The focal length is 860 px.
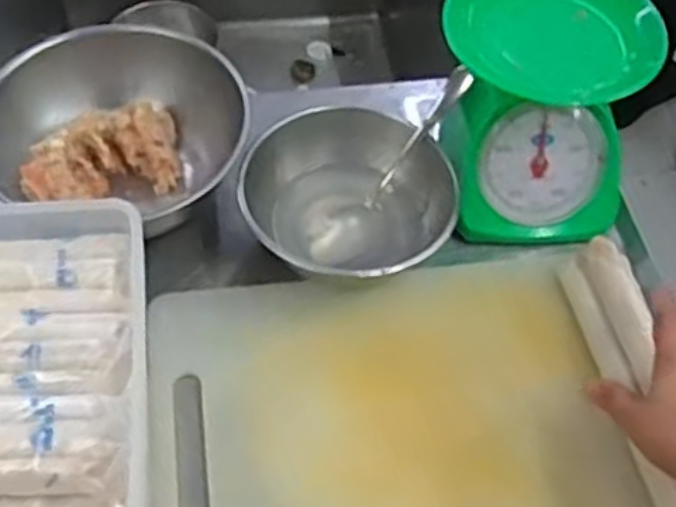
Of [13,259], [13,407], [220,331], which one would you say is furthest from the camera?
[220,331]

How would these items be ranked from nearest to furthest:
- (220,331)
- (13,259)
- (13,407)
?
1. (13,407)
2. (13,259)
3. (220,331)

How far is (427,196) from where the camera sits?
0.723 m

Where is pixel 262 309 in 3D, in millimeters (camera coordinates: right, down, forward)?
(-60, 43, 671)

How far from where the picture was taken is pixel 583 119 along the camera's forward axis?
719 millimetres

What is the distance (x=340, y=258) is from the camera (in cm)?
70.7

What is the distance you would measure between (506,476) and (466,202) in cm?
22.9

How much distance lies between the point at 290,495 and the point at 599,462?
0.713 ft

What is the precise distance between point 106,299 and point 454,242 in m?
0.297

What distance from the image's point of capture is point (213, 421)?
2.053ft

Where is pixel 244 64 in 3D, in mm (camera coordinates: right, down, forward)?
(-153, -307, 1382)

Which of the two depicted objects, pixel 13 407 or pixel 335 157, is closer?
pixel 13 407

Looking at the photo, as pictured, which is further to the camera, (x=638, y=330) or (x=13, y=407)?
(x=638, y=330)

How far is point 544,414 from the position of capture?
0.623 metres

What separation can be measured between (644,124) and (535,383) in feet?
4.987

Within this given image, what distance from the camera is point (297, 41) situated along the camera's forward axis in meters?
1.414

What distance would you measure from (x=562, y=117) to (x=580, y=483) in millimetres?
289

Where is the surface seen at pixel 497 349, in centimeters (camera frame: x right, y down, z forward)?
(12.1, 7.3, 66.0)

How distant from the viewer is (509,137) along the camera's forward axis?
0.718 meters

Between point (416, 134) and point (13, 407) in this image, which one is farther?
point (416, 134)

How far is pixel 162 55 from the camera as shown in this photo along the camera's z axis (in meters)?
0.758

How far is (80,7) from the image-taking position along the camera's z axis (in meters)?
1.340

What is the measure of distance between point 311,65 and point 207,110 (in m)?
0.590
